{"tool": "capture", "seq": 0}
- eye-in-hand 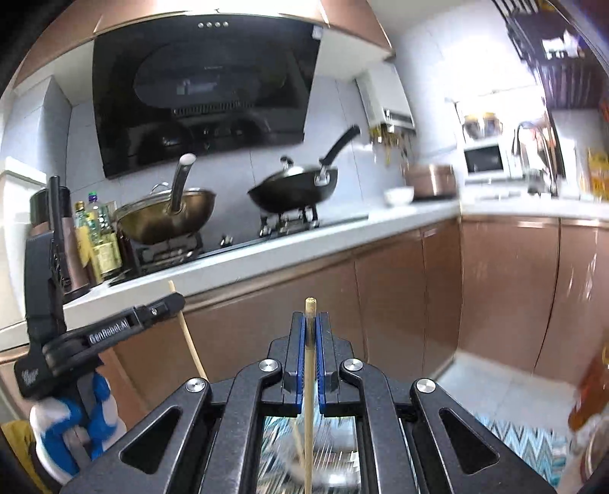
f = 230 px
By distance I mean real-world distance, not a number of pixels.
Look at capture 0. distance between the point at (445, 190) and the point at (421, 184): 15 centimetres
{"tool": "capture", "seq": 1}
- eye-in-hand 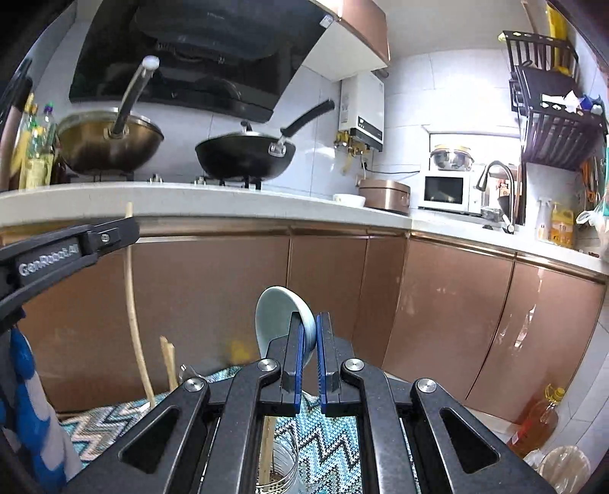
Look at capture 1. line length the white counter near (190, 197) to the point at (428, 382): 36 centimetres
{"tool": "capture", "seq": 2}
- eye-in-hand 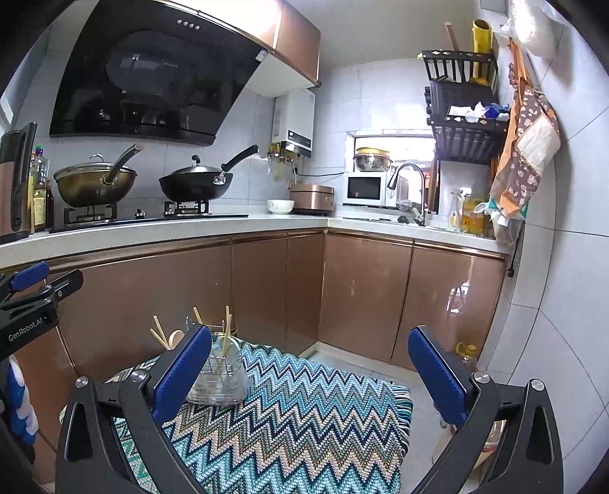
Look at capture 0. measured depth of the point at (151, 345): 34 centimetres
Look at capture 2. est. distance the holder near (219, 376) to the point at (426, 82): 202 centimetres
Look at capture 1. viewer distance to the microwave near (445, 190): 120 centimetres
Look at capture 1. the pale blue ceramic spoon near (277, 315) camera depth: 14 centimetres
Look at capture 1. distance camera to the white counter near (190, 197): 31 centimetres
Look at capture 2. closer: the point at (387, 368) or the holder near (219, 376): The holder near (219, 376)
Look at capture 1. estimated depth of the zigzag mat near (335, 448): 25 centimetres
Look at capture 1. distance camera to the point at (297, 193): 118 centimetres
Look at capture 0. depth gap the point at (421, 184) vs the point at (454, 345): 26 centimetres
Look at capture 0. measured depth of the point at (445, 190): 114 centimetres
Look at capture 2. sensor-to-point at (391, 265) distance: 105 centimetres
